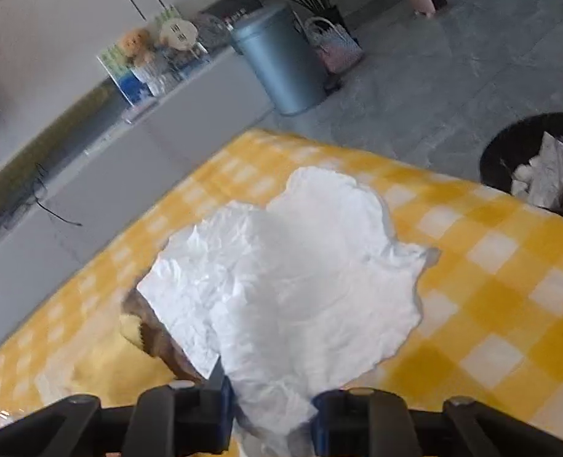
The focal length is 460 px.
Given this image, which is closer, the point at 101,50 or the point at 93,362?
the point at 93,362

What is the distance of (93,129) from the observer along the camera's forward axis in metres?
1.790

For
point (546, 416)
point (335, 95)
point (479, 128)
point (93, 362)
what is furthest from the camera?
point (335, 95)

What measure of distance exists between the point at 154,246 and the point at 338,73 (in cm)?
145.0

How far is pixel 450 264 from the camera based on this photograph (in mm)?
303

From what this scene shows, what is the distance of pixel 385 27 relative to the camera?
199.7cm

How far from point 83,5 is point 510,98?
5.207 feet

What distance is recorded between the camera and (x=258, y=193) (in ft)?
1.659

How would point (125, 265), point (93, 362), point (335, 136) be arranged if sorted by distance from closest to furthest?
point (93, 362) → point (125, 265) → point (335, 136)

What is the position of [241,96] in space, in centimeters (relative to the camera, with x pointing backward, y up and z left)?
(-177.2, 52.4, 15.6)

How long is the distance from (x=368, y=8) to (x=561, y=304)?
2.308 m

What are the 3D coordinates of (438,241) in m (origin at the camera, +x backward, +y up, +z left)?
(-0.324, -0.009, -0.114)

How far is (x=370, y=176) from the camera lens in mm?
426

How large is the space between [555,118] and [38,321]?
0.823 meters

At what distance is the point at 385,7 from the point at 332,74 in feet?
2.598

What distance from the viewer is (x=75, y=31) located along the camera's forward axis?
1.615 m

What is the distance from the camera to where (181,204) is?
1.950ft

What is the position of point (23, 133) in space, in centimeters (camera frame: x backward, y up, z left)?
(-164.8, 40.3, 104.2)

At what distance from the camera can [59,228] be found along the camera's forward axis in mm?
1604

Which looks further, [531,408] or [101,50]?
[101,50]

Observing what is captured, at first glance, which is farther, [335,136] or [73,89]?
[73,89]

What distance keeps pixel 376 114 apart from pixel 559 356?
1.292 m

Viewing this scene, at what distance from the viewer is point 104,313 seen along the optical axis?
467mm
